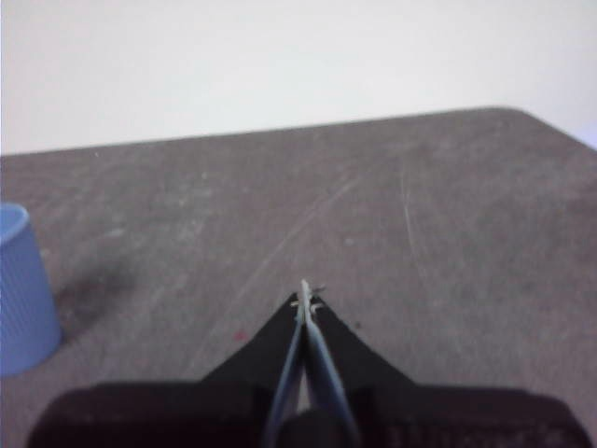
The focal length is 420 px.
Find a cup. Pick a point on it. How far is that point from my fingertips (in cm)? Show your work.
Where the fingertips would meet: at (305, 303), depth ~ 13.4 cm
Cup: at (23, 289), depth ~ 28.6 cm
Forward = object depth - fingertip depth = 28.6 - 13.4 = 15.2 cm
Right of the fingertips ~ -19.1 cm
Down from the fingertips ~ 2.0 cm
Straight-line distance = sqrt(forward**2 + right**2 + down**2) = sqrt(15.2**2 + (-19.1)**2 + 2.0**2) = 24.5 cm
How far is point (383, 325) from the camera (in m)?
0.318
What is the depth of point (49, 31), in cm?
65.3
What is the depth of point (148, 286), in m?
0.385
